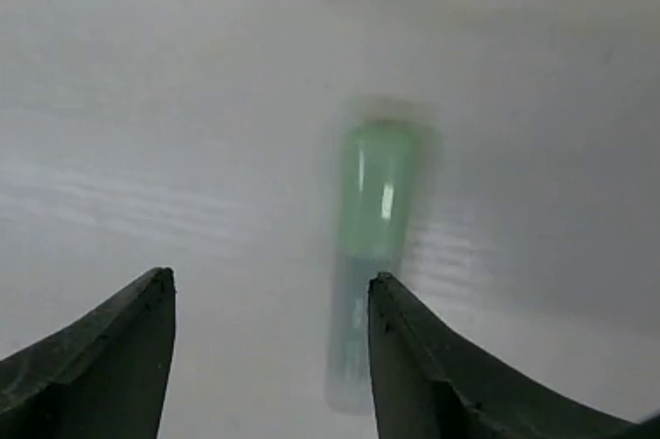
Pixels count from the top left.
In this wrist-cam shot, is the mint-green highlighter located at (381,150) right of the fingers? Yep
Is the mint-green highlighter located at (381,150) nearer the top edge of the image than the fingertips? Yep
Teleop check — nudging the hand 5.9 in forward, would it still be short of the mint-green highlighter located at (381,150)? Nope
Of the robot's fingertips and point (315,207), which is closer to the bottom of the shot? The robot's fingertips
